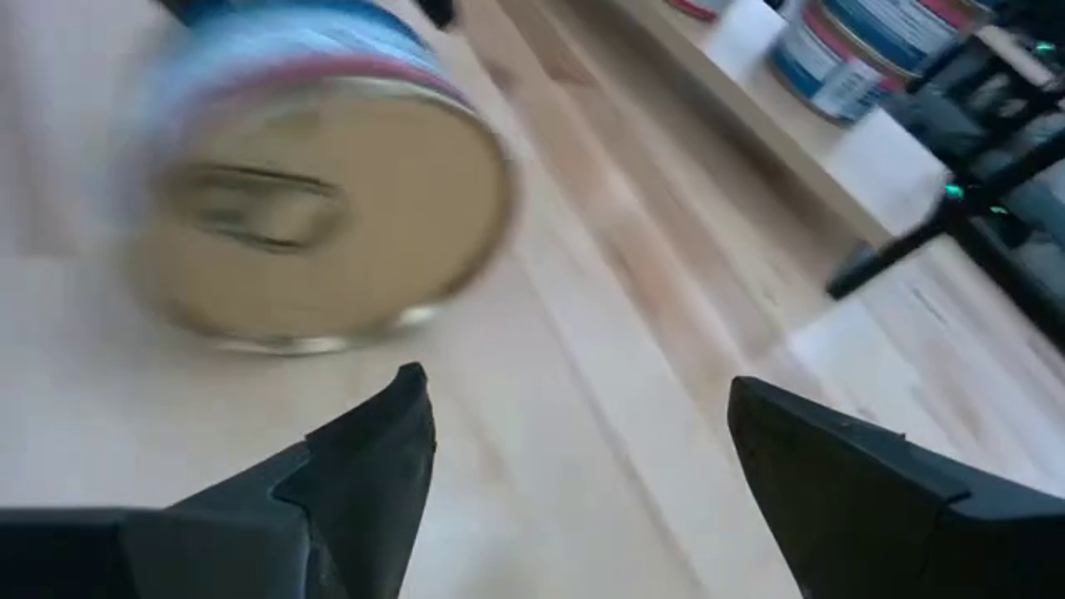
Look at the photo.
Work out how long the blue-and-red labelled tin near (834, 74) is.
~73 millimeters
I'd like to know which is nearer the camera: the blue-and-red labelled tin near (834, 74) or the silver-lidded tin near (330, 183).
the silver-lidded tin
